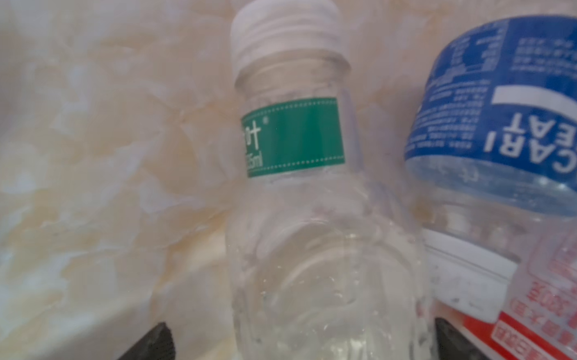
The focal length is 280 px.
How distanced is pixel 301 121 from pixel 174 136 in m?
0.07

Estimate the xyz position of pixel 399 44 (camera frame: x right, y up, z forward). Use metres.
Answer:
(0.055, 0.064, 0.135)

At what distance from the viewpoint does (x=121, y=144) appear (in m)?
0.12

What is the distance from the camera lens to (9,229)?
113 millimetres

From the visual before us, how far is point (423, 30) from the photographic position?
0.14 m

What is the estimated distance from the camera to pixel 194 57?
4.83 inches

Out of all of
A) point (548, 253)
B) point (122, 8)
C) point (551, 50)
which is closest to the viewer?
point (551, 50)

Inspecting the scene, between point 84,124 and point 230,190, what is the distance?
6.4 cm

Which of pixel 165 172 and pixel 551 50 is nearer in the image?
pixel 551 50

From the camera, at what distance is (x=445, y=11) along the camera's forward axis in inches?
5.43

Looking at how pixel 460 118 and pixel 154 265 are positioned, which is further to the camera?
pixel 154 265

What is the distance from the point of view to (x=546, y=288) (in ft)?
0.32

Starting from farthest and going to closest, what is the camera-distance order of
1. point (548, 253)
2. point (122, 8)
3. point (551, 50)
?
point (122, 8), point (548, 253), point (551, 50)

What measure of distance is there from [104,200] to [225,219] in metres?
0.05

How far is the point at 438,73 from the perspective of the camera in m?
0.10

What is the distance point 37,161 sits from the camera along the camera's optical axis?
0.12 metres

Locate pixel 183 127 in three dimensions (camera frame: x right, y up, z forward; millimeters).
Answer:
(-45, 21, 122)

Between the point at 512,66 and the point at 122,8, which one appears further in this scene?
the point at 122,8

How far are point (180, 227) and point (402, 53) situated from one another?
13.0 centimetres

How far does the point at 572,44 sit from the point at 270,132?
89mm

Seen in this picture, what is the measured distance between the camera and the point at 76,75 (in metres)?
0.12

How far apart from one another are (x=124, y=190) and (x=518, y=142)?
141mm

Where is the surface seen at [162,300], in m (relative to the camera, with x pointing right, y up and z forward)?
(-0.053, -0.048, 0.120)
